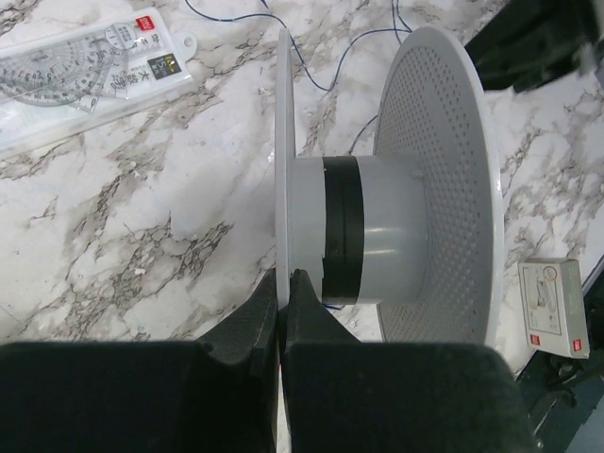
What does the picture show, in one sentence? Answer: It shows a white spool with a black band by a dark gripper over a marble-patterned surface, with a packaged protractor, a thin wire and a small box nearby.
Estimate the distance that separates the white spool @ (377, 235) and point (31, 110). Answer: 31.3 cm.
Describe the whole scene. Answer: A white spool with wide round flanges and a black band around its core is held in front of dark gripper fingers, above a white and grey marble-patterned surface. A packaged set with a clear protractor lies at the upper left, and a thin dark wire trails across the top. A small light-coloured box sits at the lower right, and a blurry dark shape reaches in at the upper right.
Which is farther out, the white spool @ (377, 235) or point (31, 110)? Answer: Point (31, 110).
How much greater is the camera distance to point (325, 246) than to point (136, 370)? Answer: 12.9 cm.
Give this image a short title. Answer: White spool on marble-patterned surface
